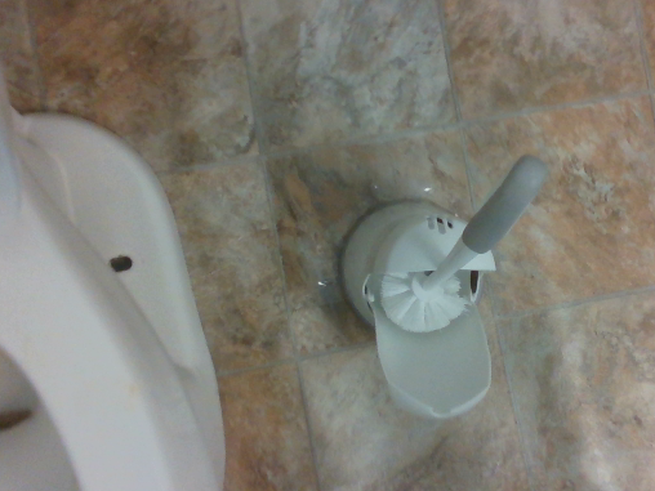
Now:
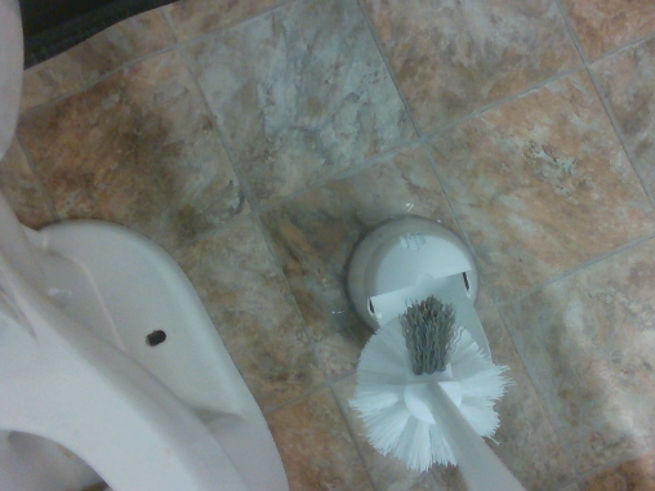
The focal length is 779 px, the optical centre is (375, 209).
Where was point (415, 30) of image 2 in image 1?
[484, 8]
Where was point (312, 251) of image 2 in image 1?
[315, 214]
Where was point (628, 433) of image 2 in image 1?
[602, 488]
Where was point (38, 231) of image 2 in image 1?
[21, 115]
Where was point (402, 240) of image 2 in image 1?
[426, 221]
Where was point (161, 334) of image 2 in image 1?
[127, 261]
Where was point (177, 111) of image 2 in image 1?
[207, 26]
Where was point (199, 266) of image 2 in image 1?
[188, 198]
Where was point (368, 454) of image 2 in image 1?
[320, 447]
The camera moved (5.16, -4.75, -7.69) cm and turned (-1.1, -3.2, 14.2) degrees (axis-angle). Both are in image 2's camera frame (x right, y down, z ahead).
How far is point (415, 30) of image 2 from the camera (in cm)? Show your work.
Same point in image 1: (484, 8)
Lens distortion: small
Without the rotation = (484, 8) rotated by (1.1, 3.2, -14.2) degrees = (474, -36)
Parallax in y = -36 - 30 = -66 px
Pixels from centre = -36 - 209 = -245 px
Depth = (focal length · move down - pixels from centre · move ahead) / parallax = (779 · (-4.75) - (-245) · (-7.69)) / (-66) = (-3700.25 - 1884.05) / (-66) = -5584.3 / (-66) = 84.6 cm
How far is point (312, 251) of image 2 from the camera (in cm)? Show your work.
Same point in image 1: (315, 214)
Lens distortion: small
Without the rotation = (315, 214) rotated by (1.1, 3.2, -14.2) degrees = (359, 208)
Parallax in x = 359 - 312 = 47 px
Pixels from centre = 359 - 375 = -16 px
Depth = (focal length · move right - pixels from centre · move ahead) / parallax = (779 · 5.16 - (-16) · (-7.69)) / 47 = (4019.64 - 123.04) / 47 = 3896.6 / 47 = 82.9 cm
